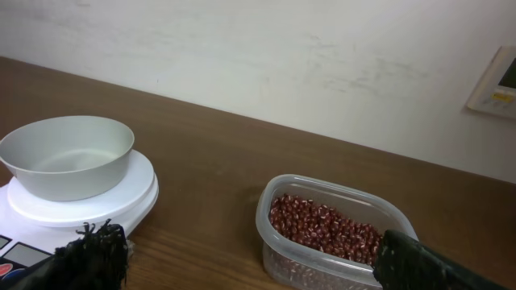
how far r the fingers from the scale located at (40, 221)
My estimate: 0.255 meters.
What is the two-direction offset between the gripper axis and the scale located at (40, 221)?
It's 0.204 meters left and 0.097 meters down in the gripper's frame.
